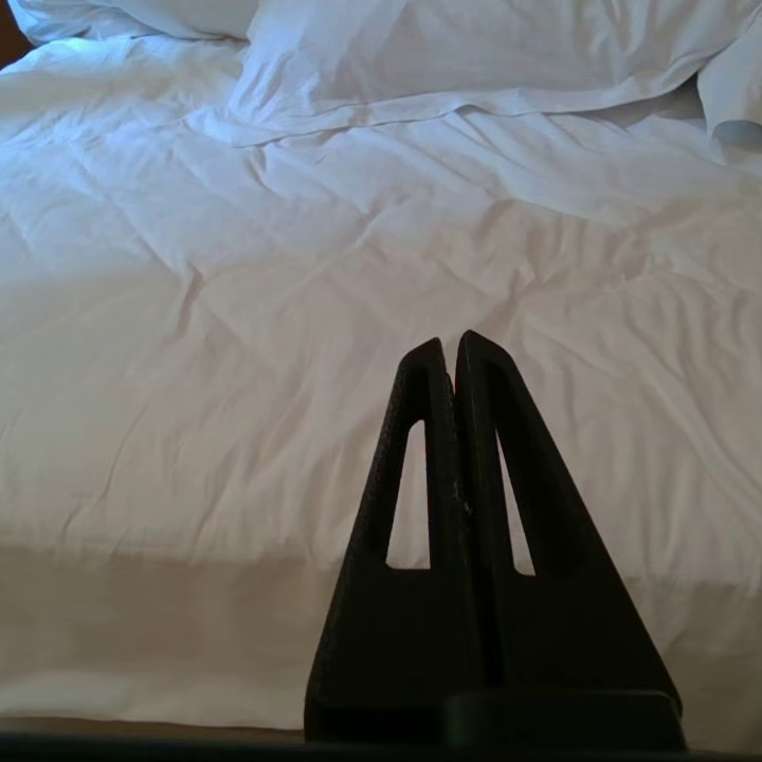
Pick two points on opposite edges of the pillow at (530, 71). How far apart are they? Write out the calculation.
True span: about 62.2 cm
Edge pixels: (243, 71), (694, 71)
Apparent span = 694 - 243 = 451 px
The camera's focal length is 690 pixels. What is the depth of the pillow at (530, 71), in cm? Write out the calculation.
Depth = focal length * true span / apparent span = 690 * 62.2 / 451 = 95.2 cm
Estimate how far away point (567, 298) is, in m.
0.653
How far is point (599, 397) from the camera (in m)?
0.556
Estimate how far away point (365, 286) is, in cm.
67.2
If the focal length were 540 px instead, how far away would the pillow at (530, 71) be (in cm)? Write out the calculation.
Depth = focal length * true span / apparent span = 540 * 62.2 / 451 = 74.5 cm
